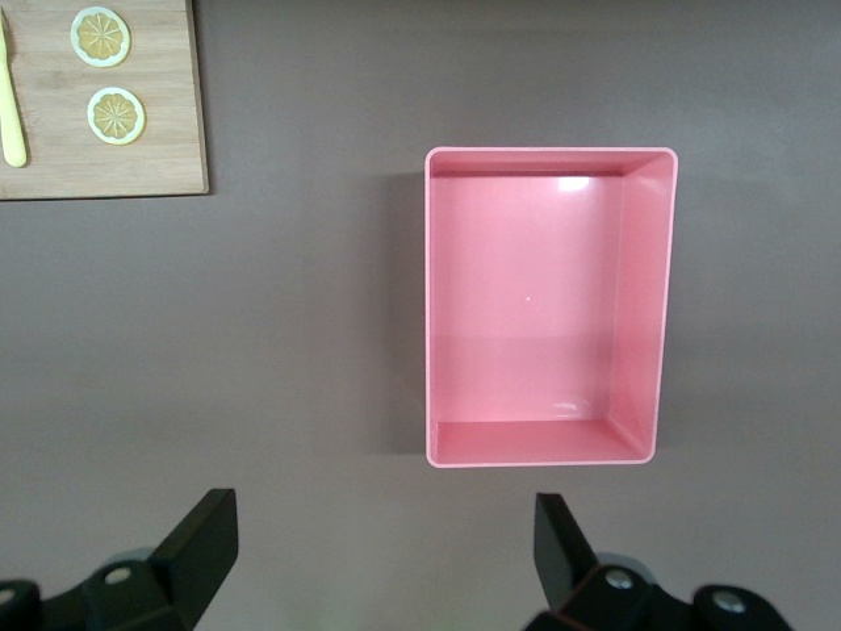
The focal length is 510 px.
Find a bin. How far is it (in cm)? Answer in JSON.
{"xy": [545, 309], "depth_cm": 60.2}
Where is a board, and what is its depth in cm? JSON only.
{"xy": [168, 147], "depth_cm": 54.9}
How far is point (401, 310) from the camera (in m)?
0.599
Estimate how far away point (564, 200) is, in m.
0.580
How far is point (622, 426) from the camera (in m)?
0.593
